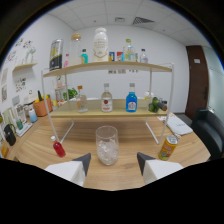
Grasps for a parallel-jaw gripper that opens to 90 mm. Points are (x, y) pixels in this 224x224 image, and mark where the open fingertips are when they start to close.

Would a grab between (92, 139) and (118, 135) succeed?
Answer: Yes

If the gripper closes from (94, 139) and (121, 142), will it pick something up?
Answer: Yes

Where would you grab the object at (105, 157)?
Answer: [[92, 140], [121, 139]]

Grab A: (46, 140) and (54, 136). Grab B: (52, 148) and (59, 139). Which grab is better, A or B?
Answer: B

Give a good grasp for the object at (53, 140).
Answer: [[52, 143], [59, 144]]

